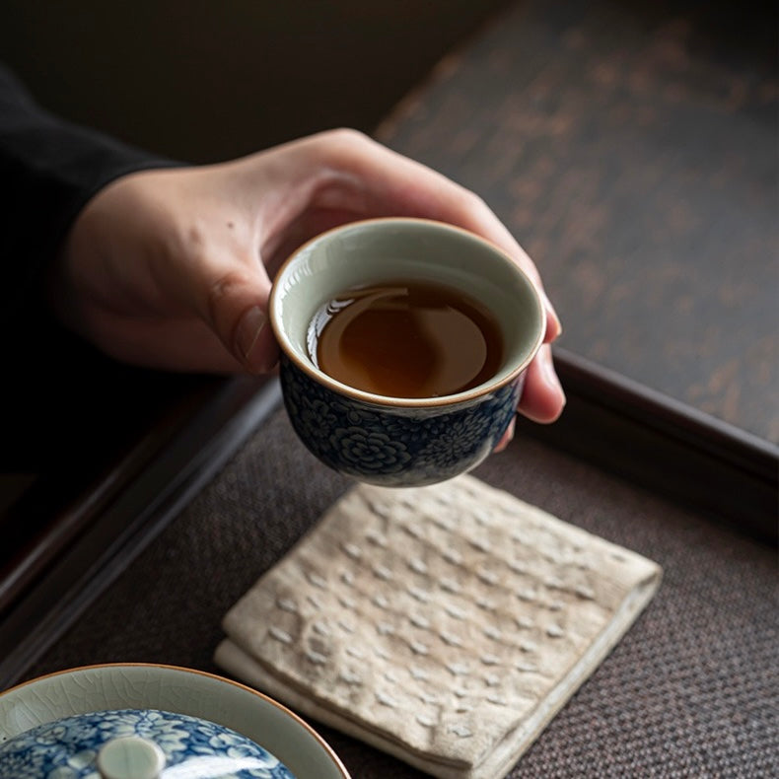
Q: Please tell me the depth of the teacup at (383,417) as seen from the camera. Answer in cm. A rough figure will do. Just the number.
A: 40
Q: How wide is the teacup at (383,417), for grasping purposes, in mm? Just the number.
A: 69
